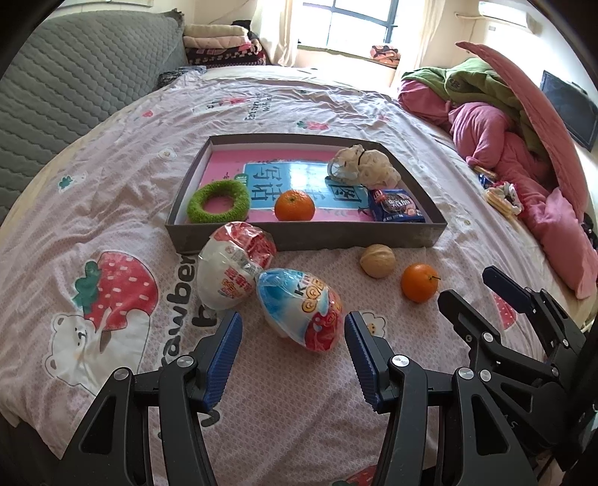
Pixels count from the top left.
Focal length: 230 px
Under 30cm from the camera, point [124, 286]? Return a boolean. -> true
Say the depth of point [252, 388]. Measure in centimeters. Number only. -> 14.5
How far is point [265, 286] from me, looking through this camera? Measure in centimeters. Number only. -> 15.2
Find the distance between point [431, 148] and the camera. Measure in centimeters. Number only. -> 47.5
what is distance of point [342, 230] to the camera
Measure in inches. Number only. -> 8.5
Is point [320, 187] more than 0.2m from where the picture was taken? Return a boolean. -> true
